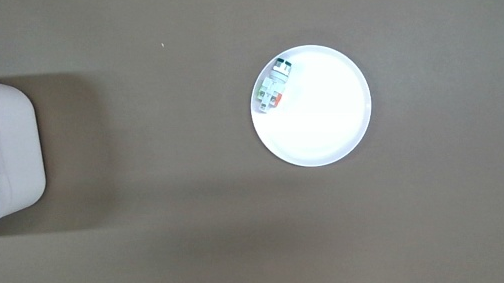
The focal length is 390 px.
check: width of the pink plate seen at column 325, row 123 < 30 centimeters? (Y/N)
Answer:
Y.
